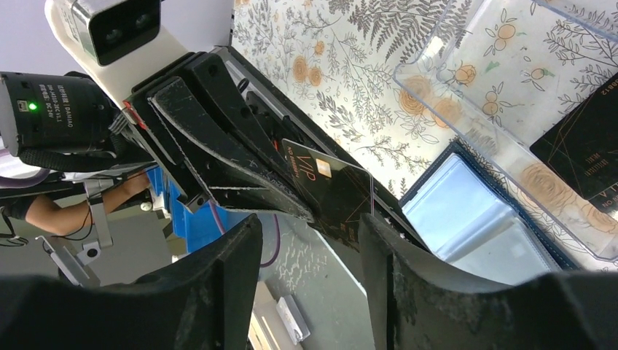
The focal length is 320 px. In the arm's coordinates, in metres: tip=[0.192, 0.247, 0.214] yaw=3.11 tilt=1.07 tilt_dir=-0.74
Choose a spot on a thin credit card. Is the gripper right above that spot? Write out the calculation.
Thin credit card: at (333, 184)
Where the gripper would land: (358, 203)
Error right in the image ≈ -0.015 m
Error up in the image ≈ 0.009 m
Image right, in the arm's axes = (cos(yaw), sin(yaw)) = (cos(3.11), sin(3.11)) = (-1.000, 0.032)
Image up, in the arm's axes = (-sin(yaw), cos(yaw)) = (-0.032, -1.000)
Move = error right · image right + error up · image up = -0.015 · (-1.000, 0.032) + 0.009 · (-0.032, -1.000) = (0.015, -0.009) m
Goal = tip + move = (0.192, 0.247) + (0.015, -0.009) = (0.207, 0.238) m
Length of the move = √(0.015² + (-0.009)²) = 0.017 m
Lined up (within 0.02 m)? 0.017 < 0.02, so yes
